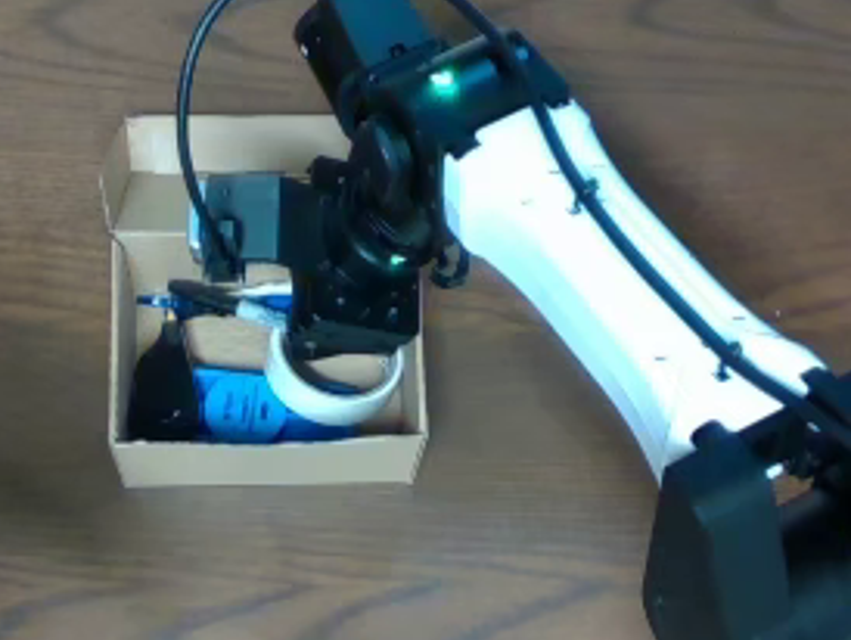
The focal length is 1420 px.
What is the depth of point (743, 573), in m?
0.500
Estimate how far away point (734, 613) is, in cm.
50.6
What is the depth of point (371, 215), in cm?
72.3
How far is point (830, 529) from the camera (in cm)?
54.0
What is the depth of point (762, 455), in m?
0.524
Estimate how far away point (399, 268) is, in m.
0.749
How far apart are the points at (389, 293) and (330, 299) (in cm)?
3.7
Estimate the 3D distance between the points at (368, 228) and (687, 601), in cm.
28.1
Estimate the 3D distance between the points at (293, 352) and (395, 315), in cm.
9.0
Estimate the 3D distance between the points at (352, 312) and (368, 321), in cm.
1.0
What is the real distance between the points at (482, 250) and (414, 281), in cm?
17.4
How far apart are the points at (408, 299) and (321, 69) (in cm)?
14.0
